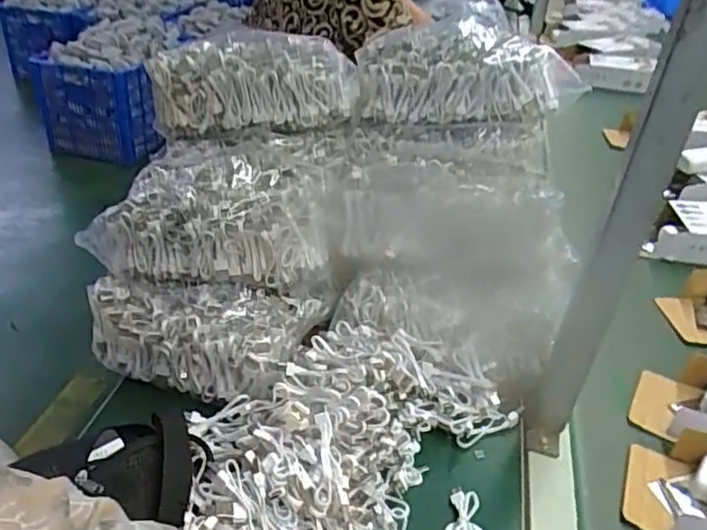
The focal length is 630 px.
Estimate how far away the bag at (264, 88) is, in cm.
71.9
